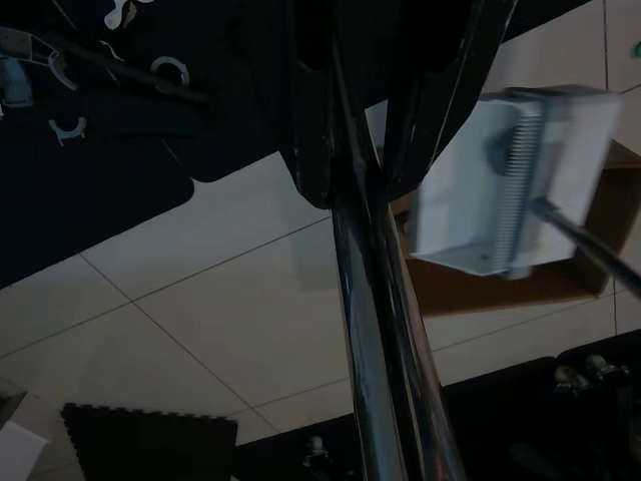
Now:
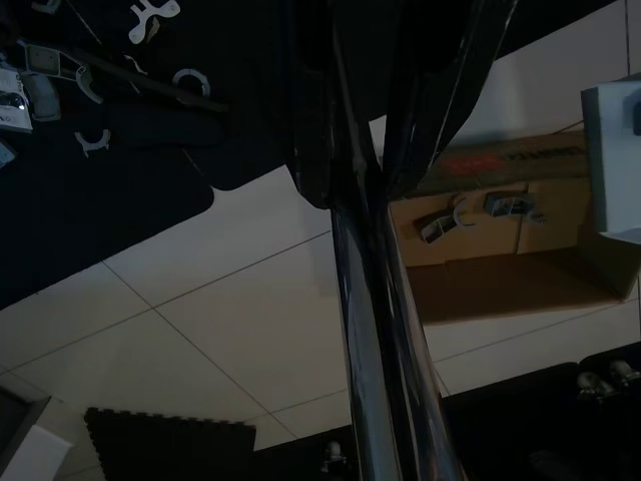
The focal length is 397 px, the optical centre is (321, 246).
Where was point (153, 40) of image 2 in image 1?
[130, 26]
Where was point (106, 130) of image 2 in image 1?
[82, 118]
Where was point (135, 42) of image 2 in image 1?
[111, 27]
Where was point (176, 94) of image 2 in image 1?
[154, 82]
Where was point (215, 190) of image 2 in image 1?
[196, 182]
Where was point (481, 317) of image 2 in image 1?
[460, 311]
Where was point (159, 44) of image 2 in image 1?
[136, 30]
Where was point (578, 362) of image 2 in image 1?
[555, 356]
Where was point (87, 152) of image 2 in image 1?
[62, 141]
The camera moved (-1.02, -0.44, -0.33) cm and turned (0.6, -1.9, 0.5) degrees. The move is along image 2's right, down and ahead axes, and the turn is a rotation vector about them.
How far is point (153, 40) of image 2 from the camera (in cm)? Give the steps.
In image 1: (130, 26)
Lens distortion: small
Without the rotation = (130, 26) rotated by (-0.6, 1.9, -0.5) degrees = (145, 36)
Shift in x = 145 - 153 = -8 px, too small to triangulate
Estimated depth ≈ 56.9 cm
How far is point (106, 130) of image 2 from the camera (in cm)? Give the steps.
In image 1: (82, 118)
Lens distortion: small
Without the rotation = (82, 118) rotated by (-0.6, 1.9, -0.5) degrees = (99, 127)
Shift in x = 99 - 106 = -7 px, too small to triangulate
Estimated depth ≈ 63.9 cm
